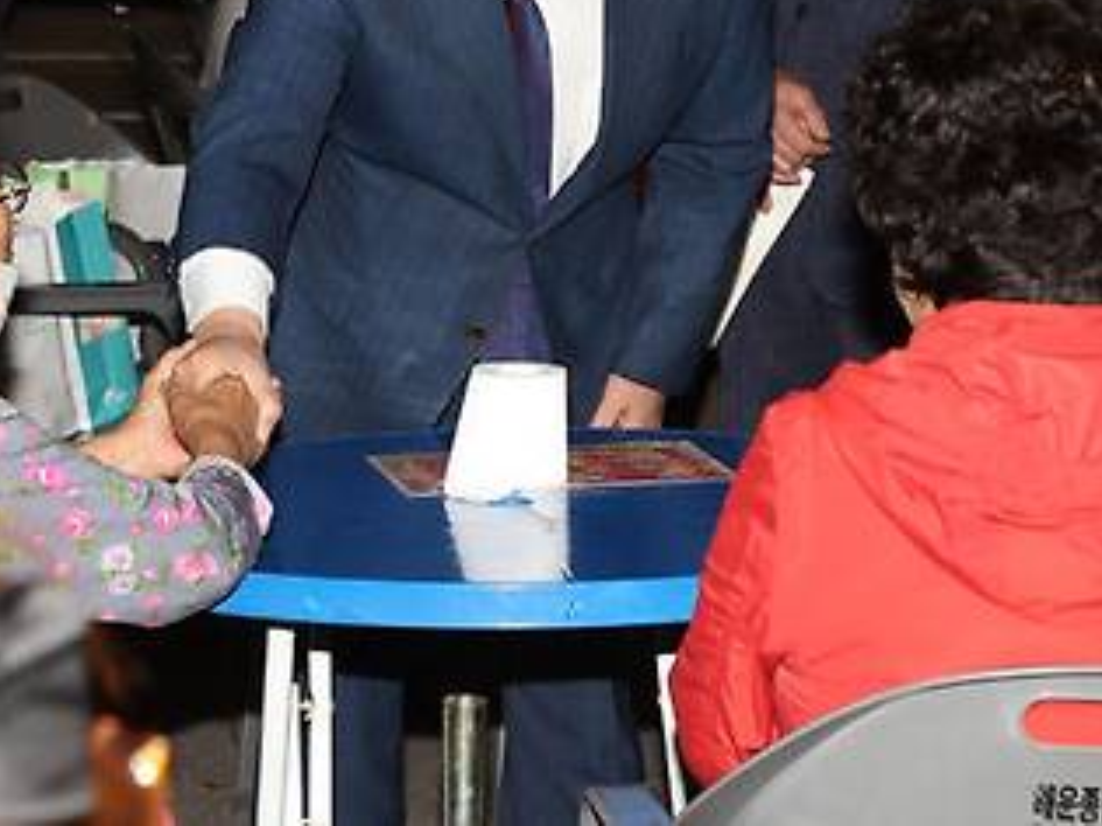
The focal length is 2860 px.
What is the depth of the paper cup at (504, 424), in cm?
270.0
